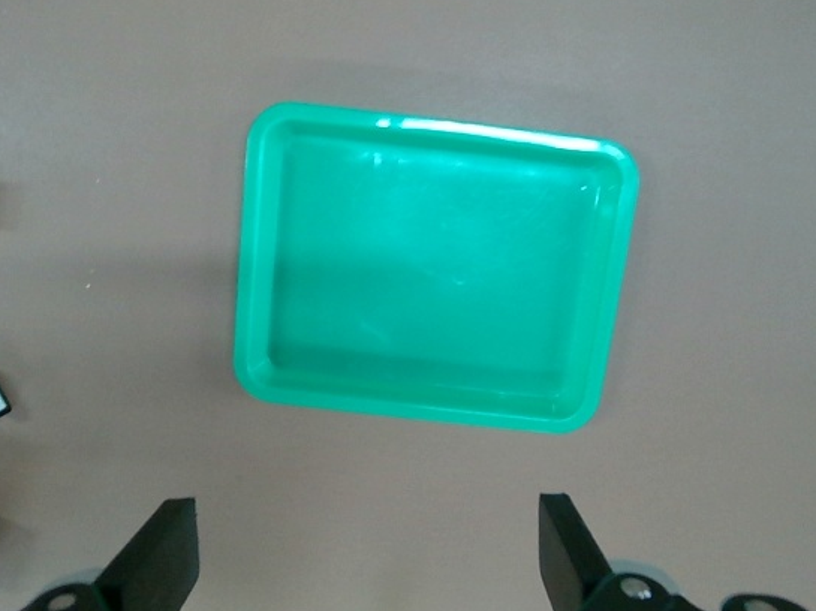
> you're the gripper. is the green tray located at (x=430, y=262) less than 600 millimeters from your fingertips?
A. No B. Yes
B. Yes
